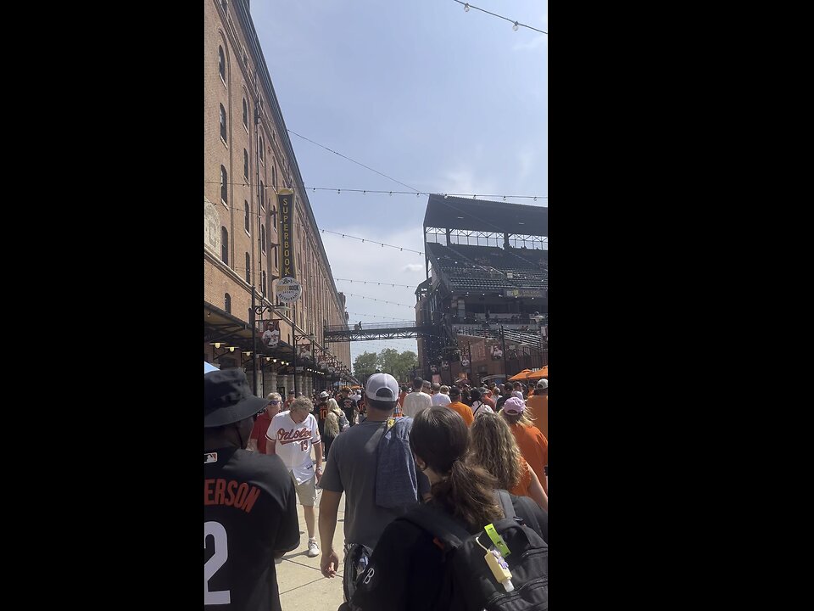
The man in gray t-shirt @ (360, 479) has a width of 0.6m.
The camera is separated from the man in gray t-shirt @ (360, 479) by 3.4m.
